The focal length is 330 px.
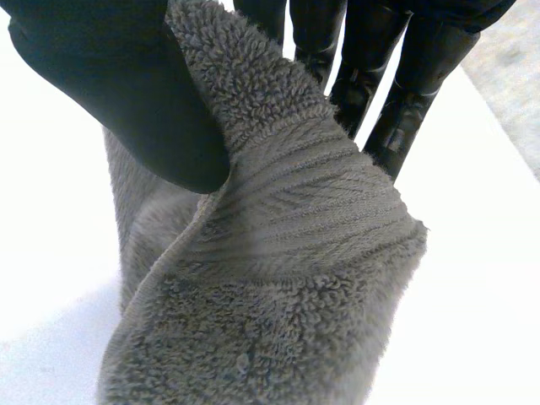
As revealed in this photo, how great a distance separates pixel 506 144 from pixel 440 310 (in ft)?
1.368

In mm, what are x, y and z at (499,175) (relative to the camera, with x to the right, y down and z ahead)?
(393, -40, 556)

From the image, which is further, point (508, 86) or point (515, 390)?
point (508, 86)

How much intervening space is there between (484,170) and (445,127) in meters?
0.095

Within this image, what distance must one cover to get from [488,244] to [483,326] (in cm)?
12.0

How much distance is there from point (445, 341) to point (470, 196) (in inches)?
8.87

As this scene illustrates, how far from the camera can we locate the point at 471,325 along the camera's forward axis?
1.239ft

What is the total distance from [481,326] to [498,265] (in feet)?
0.339

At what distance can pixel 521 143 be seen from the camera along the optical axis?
625mm

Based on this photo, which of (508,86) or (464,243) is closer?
(464,243)

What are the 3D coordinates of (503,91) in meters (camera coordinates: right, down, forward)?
(0.454, -0.208, 0.632)

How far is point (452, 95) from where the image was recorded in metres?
0.598

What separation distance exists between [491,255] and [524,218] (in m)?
0.154

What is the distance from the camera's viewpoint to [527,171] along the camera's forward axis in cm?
60.1

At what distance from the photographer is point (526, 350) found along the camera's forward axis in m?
0.399

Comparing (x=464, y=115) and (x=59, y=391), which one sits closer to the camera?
(x=59, y=391)

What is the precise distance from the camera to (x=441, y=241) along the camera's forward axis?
414mm

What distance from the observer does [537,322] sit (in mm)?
428

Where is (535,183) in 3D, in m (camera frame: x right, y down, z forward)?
(0.475, -0.029, 0.583)

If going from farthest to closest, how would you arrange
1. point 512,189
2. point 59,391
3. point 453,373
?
point 512,189, point 453,373, point 59,391

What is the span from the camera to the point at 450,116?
1.836 feet

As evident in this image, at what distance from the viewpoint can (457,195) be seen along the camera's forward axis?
471mm

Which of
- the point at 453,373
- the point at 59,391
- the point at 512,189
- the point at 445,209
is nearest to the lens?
the point at 59,391
